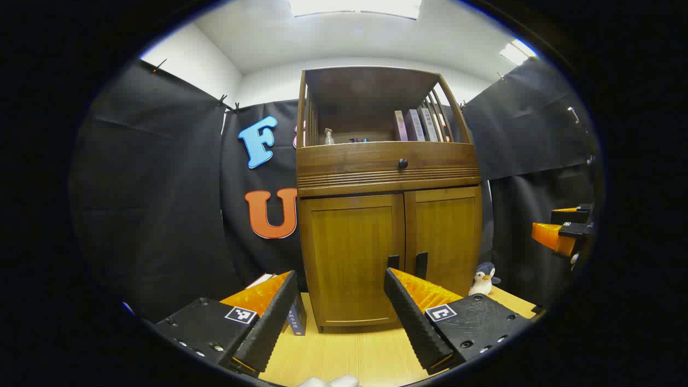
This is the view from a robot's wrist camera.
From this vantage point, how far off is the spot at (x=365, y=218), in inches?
16.6
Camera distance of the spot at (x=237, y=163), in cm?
85.3
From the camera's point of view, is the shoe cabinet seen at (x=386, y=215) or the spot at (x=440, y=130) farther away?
spot at (x=440, y=130)
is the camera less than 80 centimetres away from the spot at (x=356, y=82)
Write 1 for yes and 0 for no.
1
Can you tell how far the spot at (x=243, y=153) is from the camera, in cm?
87.9
